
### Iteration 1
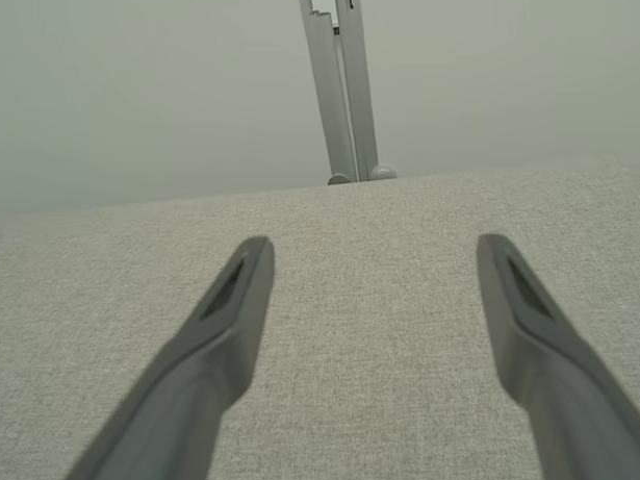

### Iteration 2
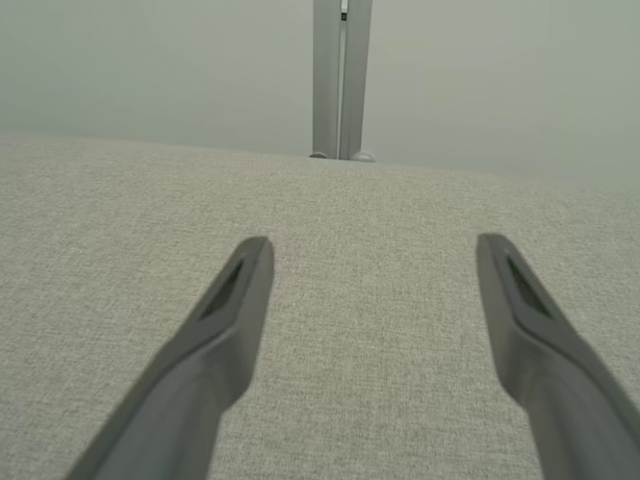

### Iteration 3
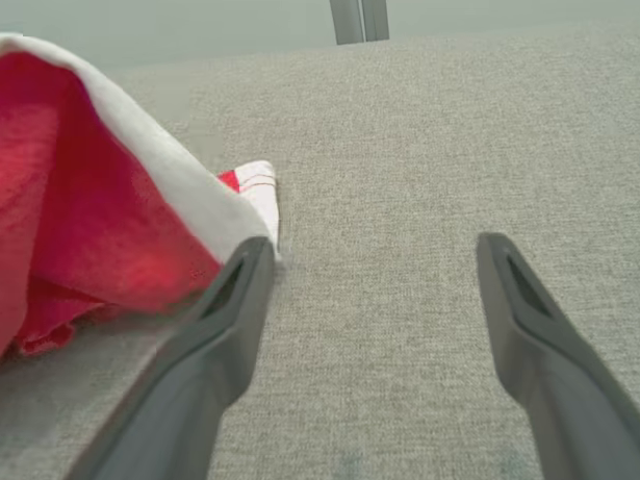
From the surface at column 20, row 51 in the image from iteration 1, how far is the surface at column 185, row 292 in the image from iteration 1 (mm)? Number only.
589
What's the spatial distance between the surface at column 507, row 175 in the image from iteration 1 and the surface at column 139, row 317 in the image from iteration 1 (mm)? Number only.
313
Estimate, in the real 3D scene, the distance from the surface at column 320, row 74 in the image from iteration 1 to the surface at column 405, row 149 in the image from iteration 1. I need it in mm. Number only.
166
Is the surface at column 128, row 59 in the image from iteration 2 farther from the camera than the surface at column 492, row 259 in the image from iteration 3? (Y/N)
Y.
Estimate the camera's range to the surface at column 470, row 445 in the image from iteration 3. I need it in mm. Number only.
151
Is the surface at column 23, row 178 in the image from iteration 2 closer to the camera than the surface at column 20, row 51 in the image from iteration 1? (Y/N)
Y.
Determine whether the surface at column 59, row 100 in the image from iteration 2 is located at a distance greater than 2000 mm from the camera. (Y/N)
N.
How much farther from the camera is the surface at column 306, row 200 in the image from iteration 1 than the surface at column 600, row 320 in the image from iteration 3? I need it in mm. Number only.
278
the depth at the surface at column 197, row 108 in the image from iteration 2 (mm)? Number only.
761
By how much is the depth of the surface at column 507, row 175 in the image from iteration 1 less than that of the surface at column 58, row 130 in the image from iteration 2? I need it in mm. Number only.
379
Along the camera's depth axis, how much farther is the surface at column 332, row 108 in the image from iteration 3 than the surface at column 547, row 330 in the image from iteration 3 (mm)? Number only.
223
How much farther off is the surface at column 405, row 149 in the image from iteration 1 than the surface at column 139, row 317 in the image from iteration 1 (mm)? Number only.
417
